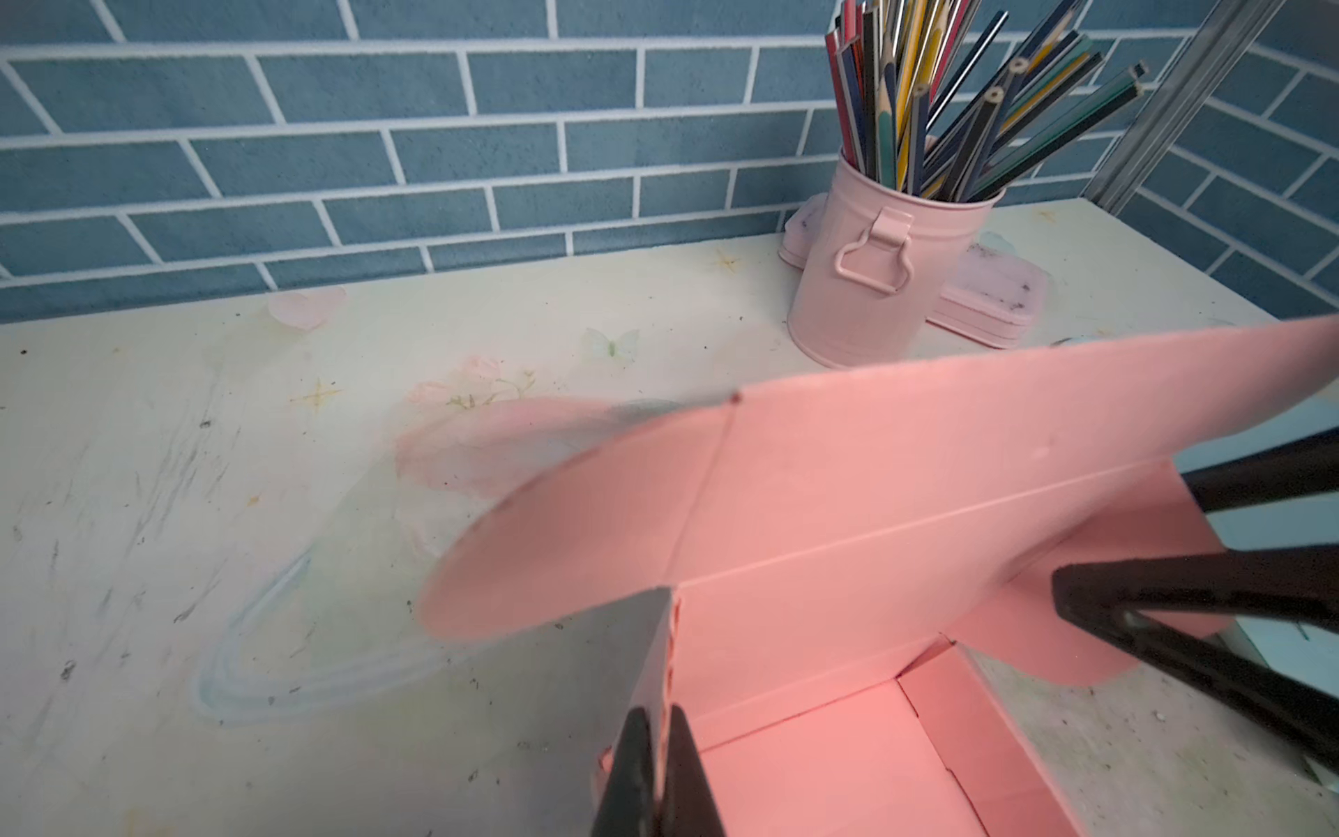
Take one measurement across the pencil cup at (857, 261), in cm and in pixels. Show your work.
Real span ≈ 8.3 cm
Opposite edges: (812, 247), (941, 287)
Span in the image = √((941 - 812)² + (287 - 247)²) = 135 px
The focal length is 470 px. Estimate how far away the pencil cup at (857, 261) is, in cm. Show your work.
Depth = focal length · real span / span in the image = 470 · 8.3 / 135 = 28.9 cm
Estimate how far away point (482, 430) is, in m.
0.300
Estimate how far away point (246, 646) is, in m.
0.219
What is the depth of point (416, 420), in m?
0.301
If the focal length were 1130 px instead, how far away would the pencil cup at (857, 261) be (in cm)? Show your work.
Depth = focal length · real span / span in the image = 1130 · 8.3 / 135 = 69.5 cm
